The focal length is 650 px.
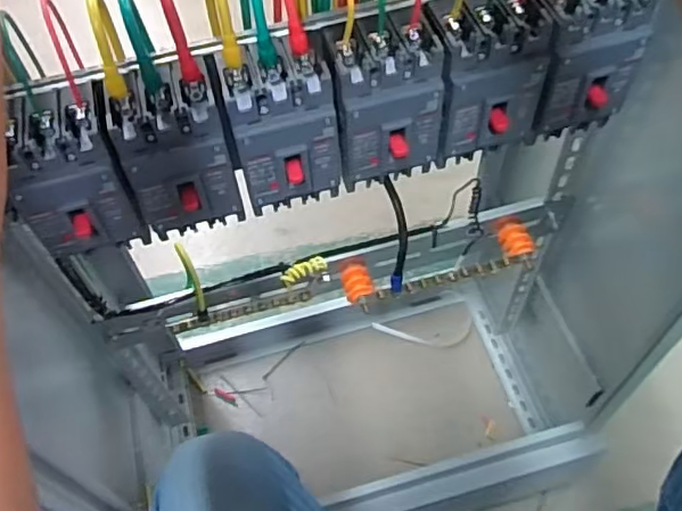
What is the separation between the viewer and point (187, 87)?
45.5 cm

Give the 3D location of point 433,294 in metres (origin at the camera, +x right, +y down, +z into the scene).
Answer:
(0.170, 0.071, 1.208)

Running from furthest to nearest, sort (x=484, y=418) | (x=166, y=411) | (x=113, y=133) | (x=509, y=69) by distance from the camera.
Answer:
(x=484, y=418) → (x=166, y=411) → (x=509, y=69) → (x=113, y=133)

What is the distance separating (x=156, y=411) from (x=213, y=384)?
7.35 inches

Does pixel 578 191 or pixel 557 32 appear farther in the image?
pixel 578 191

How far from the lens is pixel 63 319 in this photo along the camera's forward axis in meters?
0.67

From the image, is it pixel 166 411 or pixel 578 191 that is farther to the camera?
pixel 166 411

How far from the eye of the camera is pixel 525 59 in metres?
0.48

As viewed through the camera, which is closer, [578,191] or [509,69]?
[509,69]

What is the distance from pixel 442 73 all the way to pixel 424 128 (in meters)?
0.05

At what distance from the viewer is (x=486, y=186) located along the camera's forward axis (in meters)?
0.98

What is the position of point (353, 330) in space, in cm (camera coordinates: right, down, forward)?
(2.2, 13.6, 118.0)

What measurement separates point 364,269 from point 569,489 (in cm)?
53.8

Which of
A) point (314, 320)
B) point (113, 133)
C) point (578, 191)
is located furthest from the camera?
point (314, 320)

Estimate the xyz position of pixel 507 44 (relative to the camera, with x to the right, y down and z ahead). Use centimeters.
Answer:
(12.0, -15.2, 47.6)

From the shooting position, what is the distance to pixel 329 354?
114.0 cm

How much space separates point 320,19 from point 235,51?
0.07 m

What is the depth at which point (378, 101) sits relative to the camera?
1.543 ft

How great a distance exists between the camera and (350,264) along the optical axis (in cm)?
76.1

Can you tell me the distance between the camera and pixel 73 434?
2.073 feet

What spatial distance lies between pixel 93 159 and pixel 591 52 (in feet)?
1.21

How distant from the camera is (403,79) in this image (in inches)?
18.58

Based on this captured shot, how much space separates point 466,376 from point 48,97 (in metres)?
0.85
